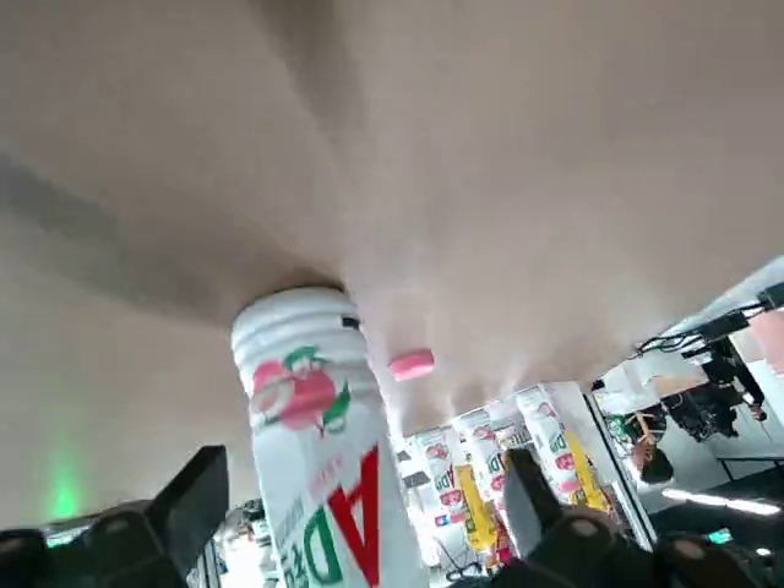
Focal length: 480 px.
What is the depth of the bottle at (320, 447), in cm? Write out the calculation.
Actual span: about 5.8 cm
Edge pixels: (255, 464), (387, 430)
Span in pixels = sqrt((387 - 255)^2 + (464 - 430)^2) = 136 px
Distance from the camera = focal length * actual span / span in pixels = 480 * 5.8 / 136 = 20.5 cm
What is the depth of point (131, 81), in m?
0.104
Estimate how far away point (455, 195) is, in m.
0.190
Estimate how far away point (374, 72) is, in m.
0.122
